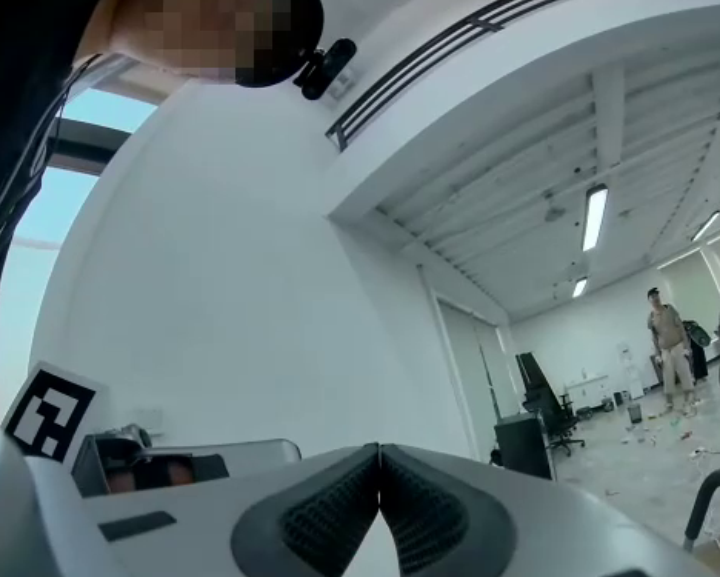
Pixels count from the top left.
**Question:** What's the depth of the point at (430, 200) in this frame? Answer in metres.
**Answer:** 1.773 metres

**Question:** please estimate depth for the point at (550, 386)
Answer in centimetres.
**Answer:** 332.4 centimetres

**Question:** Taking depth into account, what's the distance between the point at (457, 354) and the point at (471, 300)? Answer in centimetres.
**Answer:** 104.9 centimetres

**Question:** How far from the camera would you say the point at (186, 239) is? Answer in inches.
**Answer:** 30.4 inches

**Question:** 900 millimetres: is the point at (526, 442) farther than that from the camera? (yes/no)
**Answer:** yes

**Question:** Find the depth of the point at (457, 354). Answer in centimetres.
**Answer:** 246.3 centimetres

